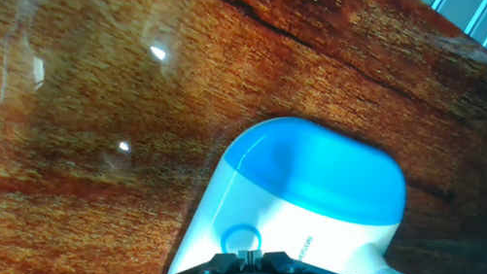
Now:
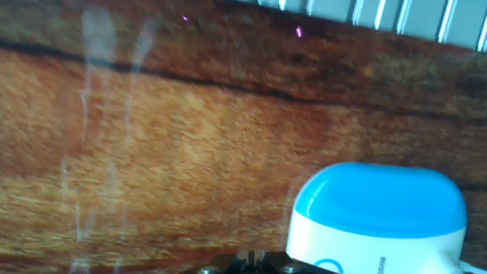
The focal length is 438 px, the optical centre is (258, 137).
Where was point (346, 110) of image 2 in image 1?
[316, 55]
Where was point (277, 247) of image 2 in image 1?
[187, 200]
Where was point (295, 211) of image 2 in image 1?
[224, 160]
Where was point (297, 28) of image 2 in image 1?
out of view
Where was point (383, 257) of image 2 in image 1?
[310, 237]
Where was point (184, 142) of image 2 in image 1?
[101, 27]
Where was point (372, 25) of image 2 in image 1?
out of view
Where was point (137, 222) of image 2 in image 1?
[3, 121]
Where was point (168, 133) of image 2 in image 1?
[82, 7]
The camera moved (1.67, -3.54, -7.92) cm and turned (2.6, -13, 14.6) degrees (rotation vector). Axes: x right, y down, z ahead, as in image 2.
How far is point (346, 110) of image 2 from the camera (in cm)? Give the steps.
Same point in image 1: (316, 55)
Lens distortion: small
Corrected for the turn = (316, 55) rotated by (-2.6, 13, -14.6) degrees = (398, 46)
Disparity in y = 46 - 110 = -64 px
Pixels from centre = 46 - 137 = -91 px
Depth = (focal length * move down - pixels from centre * move ahead) / disparity = (438 * (-3.54) - (-91) * (-7.92)) / (-64) = (-1550.52 - 720.72) / (-64) = -2271.24 / (-64) = 35.5 cm
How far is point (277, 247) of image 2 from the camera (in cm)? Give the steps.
Same point in image 1: (187, 200)
Lens distortion: small
Corrected for the turn = (187, 200) rotated by (-2.6, 13, -14.6) degrees = (307, 223)
Disparity in x = 307 - 277 = 30 px
Pixels from centre = 307 - 258 = 49 px
Depth = (focal length * move right - pixels from centre * move ahead) / disparity = (438 * 1.67 - 49 * (-7.92)) / 30 = (731.46 - (-388.08)) / 30 = 1119.54 / 30 = 37.3 cm
